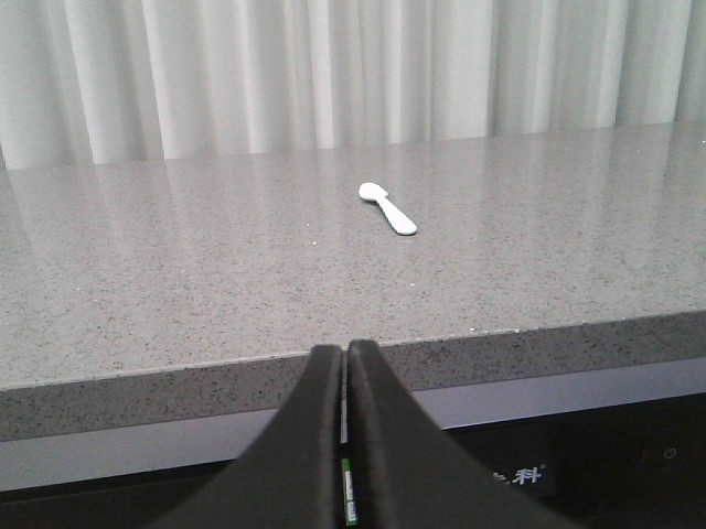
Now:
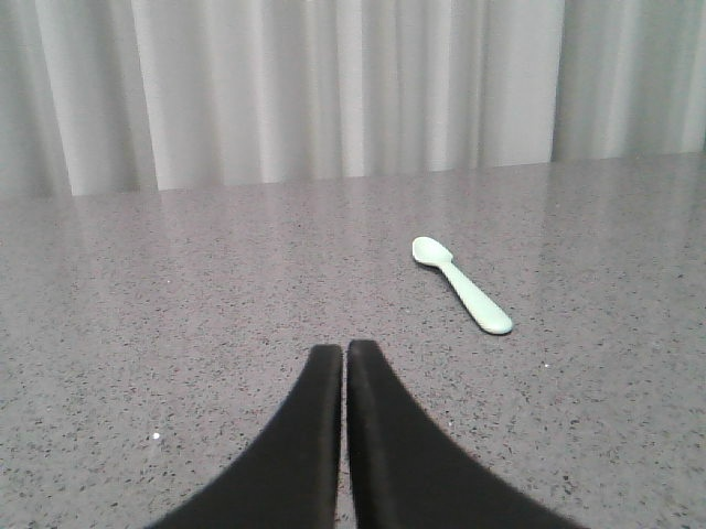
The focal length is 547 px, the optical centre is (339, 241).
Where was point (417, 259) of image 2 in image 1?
[362, 197]
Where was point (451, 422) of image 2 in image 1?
[364, 273]
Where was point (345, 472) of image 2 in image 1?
[295, 293]
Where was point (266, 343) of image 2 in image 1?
[250, 243]
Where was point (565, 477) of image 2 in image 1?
[423, 292]
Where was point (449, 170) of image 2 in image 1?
[403, 142]
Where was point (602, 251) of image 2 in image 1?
[498, 191]
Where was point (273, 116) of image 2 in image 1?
[258, 98]
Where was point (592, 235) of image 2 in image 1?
[496, 182]
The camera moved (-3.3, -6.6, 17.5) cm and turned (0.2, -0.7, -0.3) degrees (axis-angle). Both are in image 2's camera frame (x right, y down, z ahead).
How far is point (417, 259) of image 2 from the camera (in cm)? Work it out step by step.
In image 1: (362, 197)
Lens distortion: small
Without the rotation = (362, 197) rotated by (-0.2, 0.7, 0.3) degrees = (369, 199)
Disparity in y = 199 − 259 = -60 px
Pixels from centre = 199 − 241 = -42 px
Depth = (focal length × move down − pixels from centre × move ahead) ÷ disparity = (547 × (-6.6) − (-42) × 17.5) ÷ (-60) = (-3610.2 − (-735)) ÷ (-60) = -2875.2 ÷ (-60) = 47.9 cm
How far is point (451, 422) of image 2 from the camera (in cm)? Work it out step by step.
In image 1: (364, 273)
Lens distortion: small
Without the rotation = (364, 273) rotated by (-0.2, 0.7, 0.3) degrees = (371, 275)
Disparity in y = 275 − 422 = -147 px
Pixels from centre = 275 − 241 = 34 px
Depth = (focal length × move down − pixels from centre × move ahead) ÷ disparity = (547 × (-6.6) − 34 × 17.5) ÷ (-147) = (-3610.2 − 595) ÷ (-147) = -4205.2 ÷ (-147) = 28.6 cm
